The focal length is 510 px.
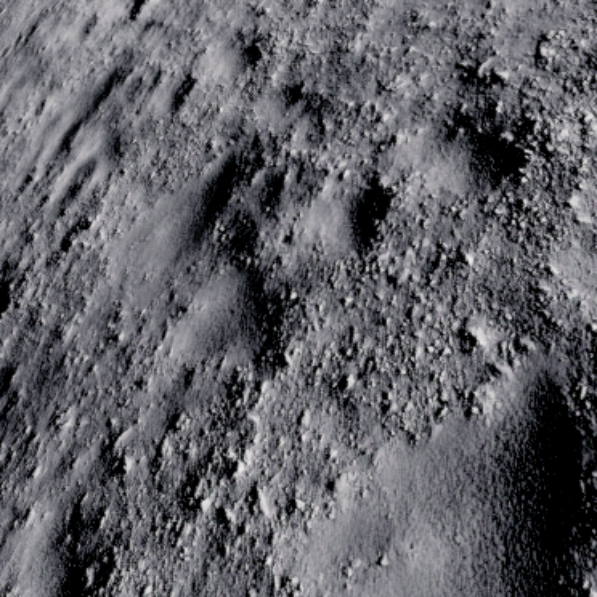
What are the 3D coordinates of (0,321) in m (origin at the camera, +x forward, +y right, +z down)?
(6.40, -3.24, 0.26)

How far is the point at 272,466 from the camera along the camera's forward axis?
3239 mm

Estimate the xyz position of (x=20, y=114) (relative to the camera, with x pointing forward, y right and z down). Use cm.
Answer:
(945, -449, -305)

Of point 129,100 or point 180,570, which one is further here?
point 129,100

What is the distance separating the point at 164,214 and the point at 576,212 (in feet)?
13.6

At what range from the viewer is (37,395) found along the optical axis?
5.18m

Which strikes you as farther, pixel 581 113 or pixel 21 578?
pixel 21 578

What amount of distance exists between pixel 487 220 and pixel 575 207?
1.83 ft

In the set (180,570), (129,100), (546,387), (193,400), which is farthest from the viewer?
(129,100)

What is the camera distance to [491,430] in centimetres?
255

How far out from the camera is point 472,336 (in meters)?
2.89

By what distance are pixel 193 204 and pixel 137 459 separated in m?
2.61

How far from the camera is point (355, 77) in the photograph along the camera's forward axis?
507 cm

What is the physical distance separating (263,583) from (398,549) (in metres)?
0.81

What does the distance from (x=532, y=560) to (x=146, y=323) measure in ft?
12.0

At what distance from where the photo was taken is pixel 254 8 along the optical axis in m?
7.10

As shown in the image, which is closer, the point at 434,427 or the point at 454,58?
the point at 434,427

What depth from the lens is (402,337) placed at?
3.17 meters

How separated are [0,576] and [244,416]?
221 cm

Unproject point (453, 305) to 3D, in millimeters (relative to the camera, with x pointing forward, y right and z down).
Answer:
(3072, 974, 46)

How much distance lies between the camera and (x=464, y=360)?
2841 mm

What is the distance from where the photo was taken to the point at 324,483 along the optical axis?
296 centimetres

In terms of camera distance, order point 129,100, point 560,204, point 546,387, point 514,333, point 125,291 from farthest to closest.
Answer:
point 129,100, point 125,291, point 560,204, point 514,333, point 546,387
